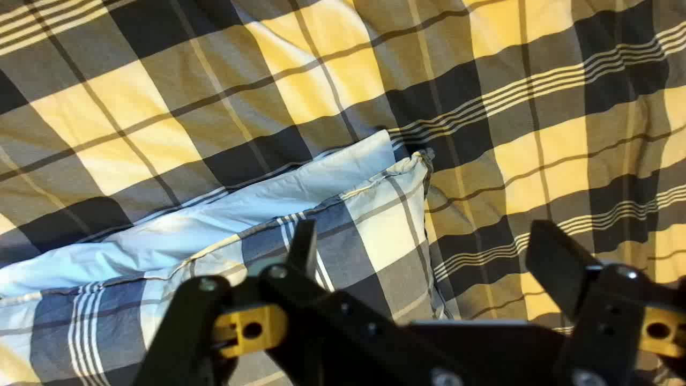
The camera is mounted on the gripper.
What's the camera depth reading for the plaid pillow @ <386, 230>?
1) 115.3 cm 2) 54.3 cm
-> 2)
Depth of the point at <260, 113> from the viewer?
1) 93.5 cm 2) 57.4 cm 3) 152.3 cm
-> 2)
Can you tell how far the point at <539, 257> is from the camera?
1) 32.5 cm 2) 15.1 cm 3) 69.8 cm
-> 2)
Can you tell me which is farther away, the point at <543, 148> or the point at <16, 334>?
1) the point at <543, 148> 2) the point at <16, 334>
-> 1)
